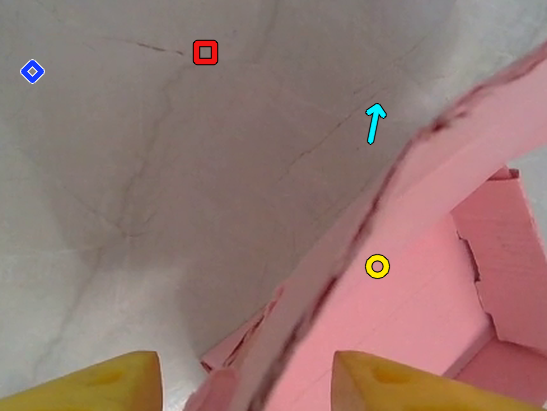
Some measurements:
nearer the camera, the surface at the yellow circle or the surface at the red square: surface at the red square
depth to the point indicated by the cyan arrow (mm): 233
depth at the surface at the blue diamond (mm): 158
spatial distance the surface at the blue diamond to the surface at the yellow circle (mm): 166
